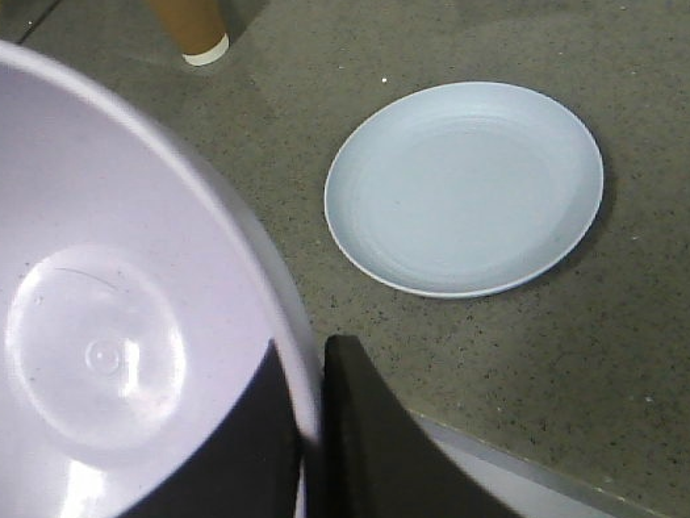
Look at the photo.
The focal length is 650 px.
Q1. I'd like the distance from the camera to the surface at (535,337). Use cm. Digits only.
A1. 47.0

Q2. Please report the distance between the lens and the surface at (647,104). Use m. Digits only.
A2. 0.559

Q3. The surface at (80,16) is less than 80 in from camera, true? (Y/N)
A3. Y

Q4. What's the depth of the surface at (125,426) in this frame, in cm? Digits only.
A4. 15.5

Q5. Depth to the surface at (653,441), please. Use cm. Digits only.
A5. 41.6

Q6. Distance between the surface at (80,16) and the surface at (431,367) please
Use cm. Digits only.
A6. 74.2

